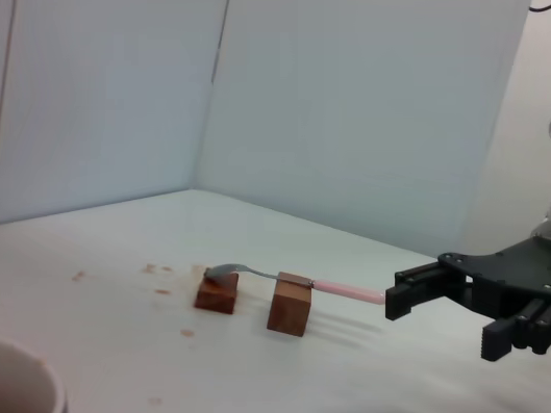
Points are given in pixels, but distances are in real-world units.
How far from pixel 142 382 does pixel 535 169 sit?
2259 millimetres

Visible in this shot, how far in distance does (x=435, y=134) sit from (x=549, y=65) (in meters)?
1.671

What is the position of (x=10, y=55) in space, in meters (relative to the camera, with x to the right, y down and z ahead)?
(-0.232, -0.133, 0.565)

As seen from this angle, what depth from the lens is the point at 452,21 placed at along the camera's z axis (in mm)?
864

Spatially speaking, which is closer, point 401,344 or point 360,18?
point 401,344

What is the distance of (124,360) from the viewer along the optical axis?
0.397 metres

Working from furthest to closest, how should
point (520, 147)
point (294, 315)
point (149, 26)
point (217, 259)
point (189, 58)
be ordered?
1. point (520, 147)
2. point (189, 58)
3. point (149, 26)
4. point (217, 259)
5. point (294, 315)

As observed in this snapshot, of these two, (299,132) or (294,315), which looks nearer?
(294,315)

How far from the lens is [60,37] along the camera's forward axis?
61.9cm

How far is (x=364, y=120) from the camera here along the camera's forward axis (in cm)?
91.2

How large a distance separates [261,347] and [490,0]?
61.7 centimetres

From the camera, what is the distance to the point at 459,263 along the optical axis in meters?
0.386

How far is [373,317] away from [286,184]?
1.352ft

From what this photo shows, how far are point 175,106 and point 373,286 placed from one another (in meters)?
0.384

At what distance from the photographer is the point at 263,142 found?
95.5 centimetres

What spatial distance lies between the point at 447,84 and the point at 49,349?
66.4 centimetres

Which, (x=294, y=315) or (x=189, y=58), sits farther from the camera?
(x=189, y=58)

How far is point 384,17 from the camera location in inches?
34.88

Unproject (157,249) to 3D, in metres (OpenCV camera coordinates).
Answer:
(-0.118, 0.043, 0.636)

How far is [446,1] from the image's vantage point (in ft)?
2.832

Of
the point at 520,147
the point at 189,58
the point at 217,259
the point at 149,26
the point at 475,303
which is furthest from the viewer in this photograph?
the point at 520,147

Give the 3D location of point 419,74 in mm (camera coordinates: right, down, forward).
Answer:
(198, -183, 885)

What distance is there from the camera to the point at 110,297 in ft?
1.616
